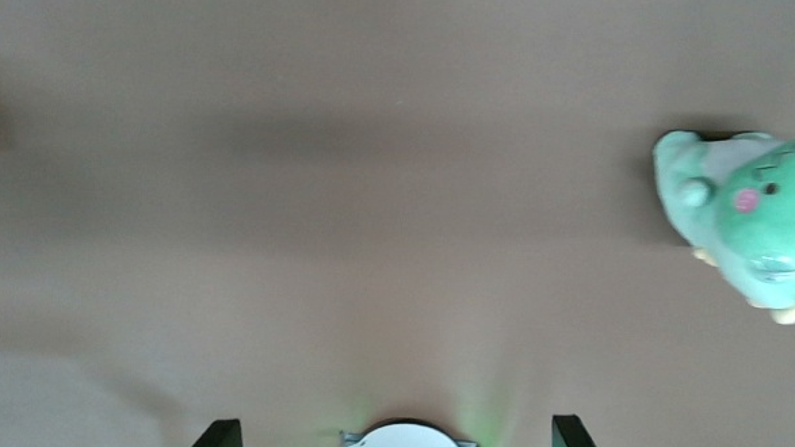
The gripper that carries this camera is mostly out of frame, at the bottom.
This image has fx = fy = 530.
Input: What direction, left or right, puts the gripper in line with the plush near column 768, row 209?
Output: That's right.
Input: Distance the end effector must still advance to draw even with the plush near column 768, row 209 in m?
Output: Around 0.190 m to go.
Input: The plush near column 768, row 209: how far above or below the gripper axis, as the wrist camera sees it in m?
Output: 0.055 m up in the tool frame.
